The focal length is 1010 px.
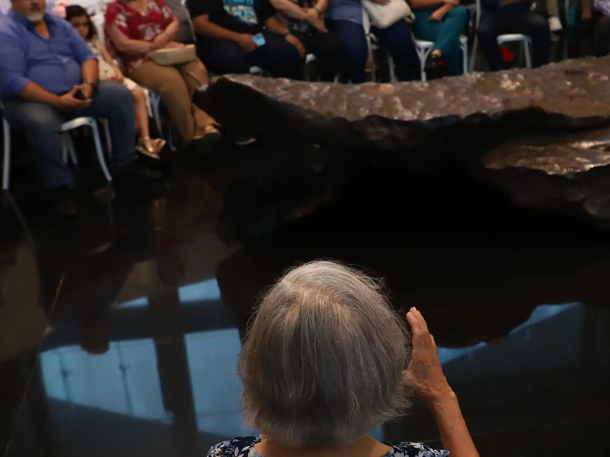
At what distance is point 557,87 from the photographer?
170 inches

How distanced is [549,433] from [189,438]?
41.9 inches

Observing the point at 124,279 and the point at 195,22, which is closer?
the point at 124,279

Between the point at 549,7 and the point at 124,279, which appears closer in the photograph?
the point at 124,279

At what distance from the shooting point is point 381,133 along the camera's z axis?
4166 millimetres

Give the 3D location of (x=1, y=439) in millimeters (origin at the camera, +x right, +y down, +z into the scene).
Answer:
(-899, 635, 3164)

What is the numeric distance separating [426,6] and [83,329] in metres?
3.33

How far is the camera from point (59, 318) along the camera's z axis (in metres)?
3.85

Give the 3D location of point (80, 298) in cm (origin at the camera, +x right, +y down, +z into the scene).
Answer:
(-85, 27, 400)

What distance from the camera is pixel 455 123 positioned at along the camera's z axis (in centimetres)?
413

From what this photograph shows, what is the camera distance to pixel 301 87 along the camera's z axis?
169 inches

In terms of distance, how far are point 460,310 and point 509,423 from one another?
74 centimetres

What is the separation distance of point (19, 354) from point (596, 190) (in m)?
2.29

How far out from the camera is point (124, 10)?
559 cm

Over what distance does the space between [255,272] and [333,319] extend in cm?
286

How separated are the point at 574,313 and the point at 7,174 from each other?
3.00m

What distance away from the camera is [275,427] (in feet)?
4.05

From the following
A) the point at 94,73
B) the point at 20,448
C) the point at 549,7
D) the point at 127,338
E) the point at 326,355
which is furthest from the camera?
the point at 549,7

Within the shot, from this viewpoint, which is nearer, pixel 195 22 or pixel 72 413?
pixel 72 413

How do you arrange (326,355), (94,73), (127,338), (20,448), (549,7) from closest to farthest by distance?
(326,355) → (20,448) → (127,338) → (94,73) → (549,7)

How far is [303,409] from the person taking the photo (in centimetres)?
121

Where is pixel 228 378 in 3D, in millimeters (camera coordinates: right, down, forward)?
(-243, 487, 3330)

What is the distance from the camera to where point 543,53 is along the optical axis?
6.32 meters
